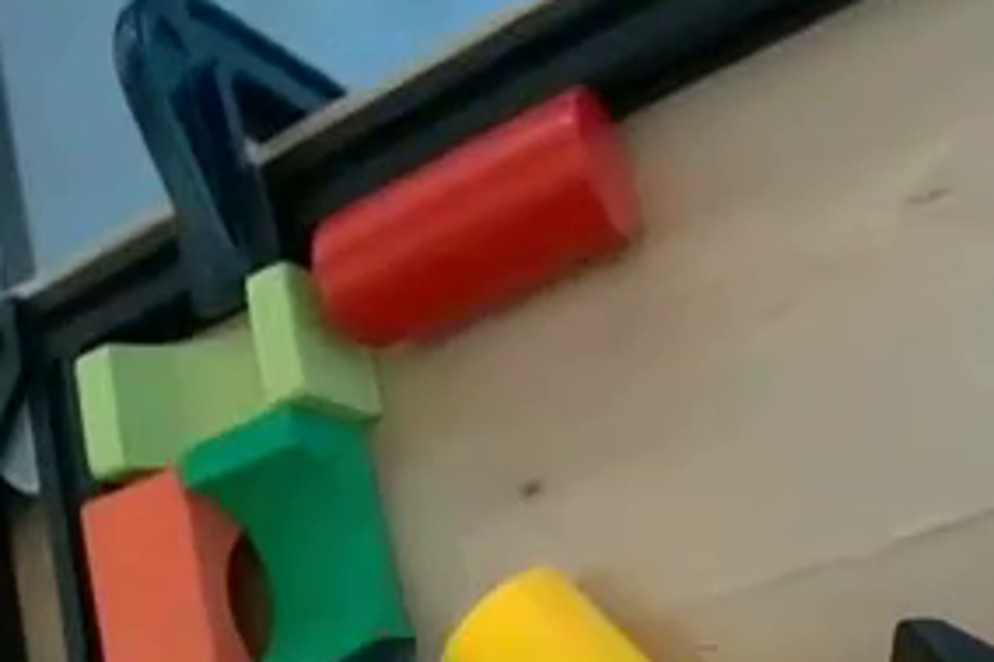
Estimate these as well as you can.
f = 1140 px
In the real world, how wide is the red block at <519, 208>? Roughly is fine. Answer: 3 cm, roughly.
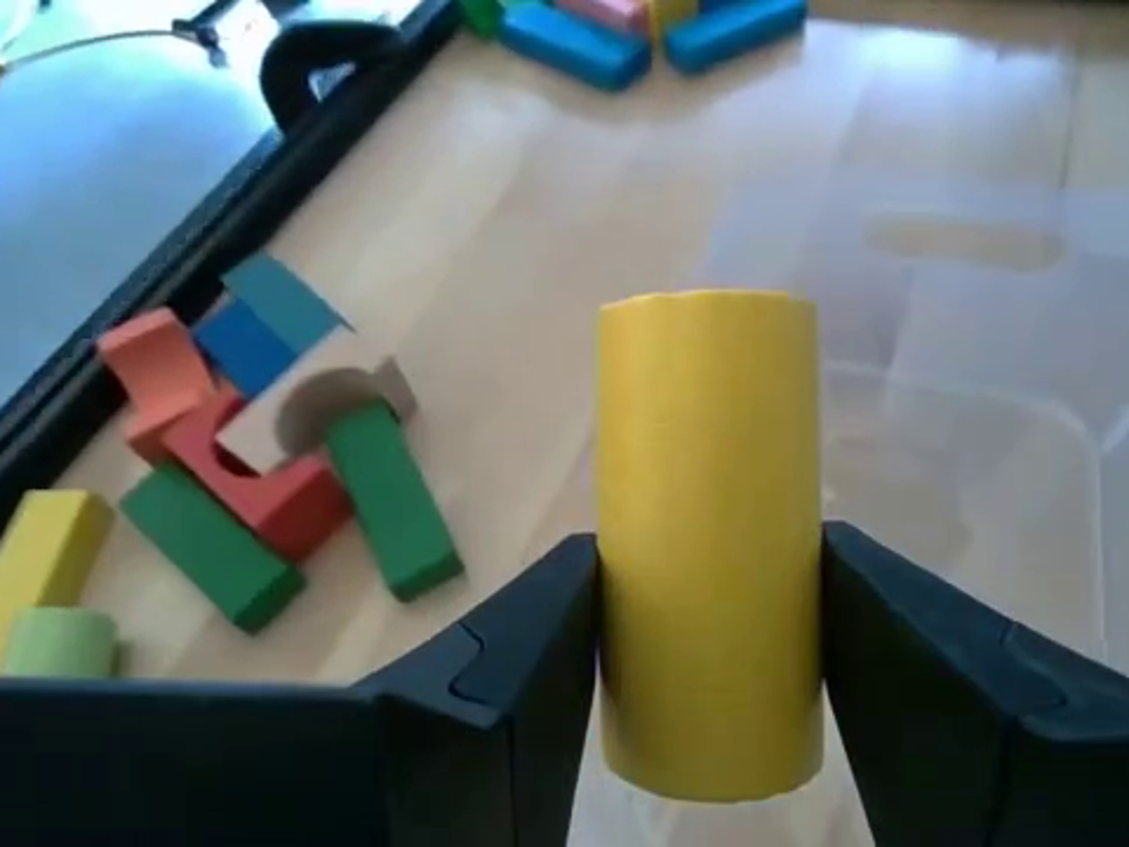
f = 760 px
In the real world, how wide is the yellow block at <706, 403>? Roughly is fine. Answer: 3 cm, roughly.
